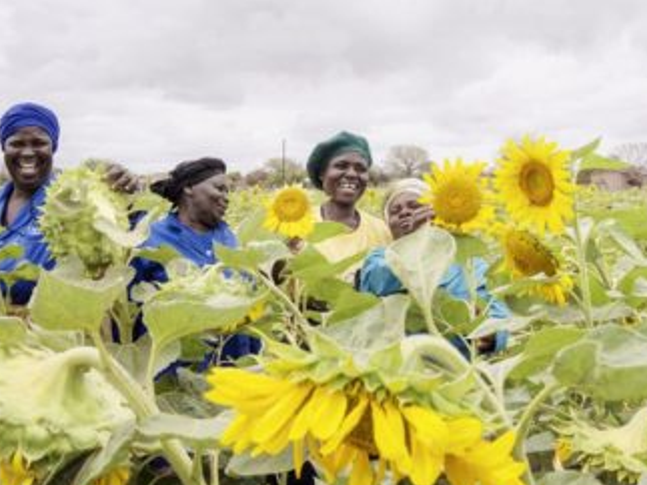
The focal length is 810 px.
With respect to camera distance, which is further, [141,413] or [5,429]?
[141,413]

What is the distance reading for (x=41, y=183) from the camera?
11.1 ft

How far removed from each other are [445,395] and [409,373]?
0.04 m

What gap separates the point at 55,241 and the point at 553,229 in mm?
895

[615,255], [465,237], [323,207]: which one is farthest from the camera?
[323,207]

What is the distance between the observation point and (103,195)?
1455 millimetres

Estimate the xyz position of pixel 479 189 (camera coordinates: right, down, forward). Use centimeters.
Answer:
(33, -11, 176)

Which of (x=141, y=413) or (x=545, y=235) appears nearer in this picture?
(x=141, y=413)

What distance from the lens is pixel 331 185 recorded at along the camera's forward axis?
4.14 metres

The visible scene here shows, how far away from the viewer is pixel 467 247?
1.46 m

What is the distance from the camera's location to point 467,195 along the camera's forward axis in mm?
1773

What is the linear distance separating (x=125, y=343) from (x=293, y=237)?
8.18 ft

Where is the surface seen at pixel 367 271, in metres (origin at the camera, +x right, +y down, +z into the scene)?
(0.13, 0.09, 2.52)

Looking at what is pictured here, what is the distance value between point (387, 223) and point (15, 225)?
5.09 ft

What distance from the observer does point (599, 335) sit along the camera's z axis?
0.77m

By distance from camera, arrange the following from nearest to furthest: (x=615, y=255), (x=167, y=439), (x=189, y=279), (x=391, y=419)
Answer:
(x=391, y=419)
(x=167, y=439)
(x=189, y=279)
(x=615, y=255)

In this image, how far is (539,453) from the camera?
1.16 meters

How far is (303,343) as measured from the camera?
5.15 feet

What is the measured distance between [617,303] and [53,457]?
99 centimetres

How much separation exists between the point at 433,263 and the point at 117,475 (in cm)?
46

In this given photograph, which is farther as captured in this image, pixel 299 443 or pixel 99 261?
pixel 99 261

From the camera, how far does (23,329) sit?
738mm

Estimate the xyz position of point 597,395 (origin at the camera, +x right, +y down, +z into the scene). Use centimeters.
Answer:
(22, 12, 69)
